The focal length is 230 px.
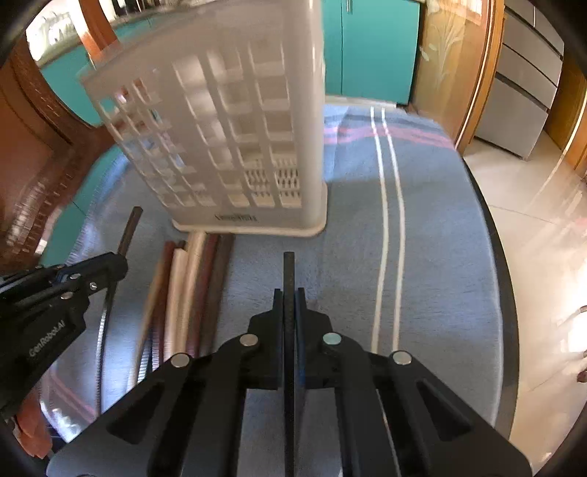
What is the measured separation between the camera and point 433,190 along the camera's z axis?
0.175 m

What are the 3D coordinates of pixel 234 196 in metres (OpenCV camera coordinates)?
(-0.042, -0.031, 0.162)

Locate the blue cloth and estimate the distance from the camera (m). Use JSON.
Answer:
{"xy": [422, 257], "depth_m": 0.150}

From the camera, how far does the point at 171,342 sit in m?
0.134

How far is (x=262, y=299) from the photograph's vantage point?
0.154m

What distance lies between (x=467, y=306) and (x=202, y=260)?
0.207 meters

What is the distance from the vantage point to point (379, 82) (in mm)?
1046

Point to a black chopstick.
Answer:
[288, 272]

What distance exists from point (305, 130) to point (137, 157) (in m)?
0.123

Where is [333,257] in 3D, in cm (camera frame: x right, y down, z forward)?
(3.1, 1.4, 16.5)

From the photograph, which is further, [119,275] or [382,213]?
[382,213]

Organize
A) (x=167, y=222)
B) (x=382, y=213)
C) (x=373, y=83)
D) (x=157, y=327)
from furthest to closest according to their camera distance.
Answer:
(x=373, y=83)
(x=167, y=222)
(x=382, y=213)
(x=157, y=327)

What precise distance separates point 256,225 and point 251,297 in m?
0.060

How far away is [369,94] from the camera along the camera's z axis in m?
1.134

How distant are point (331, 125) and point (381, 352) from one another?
0.241 metres

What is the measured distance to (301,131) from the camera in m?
0.110

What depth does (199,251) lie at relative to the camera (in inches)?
6.94

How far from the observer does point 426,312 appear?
0.425 feet

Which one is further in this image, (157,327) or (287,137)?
(157,327)
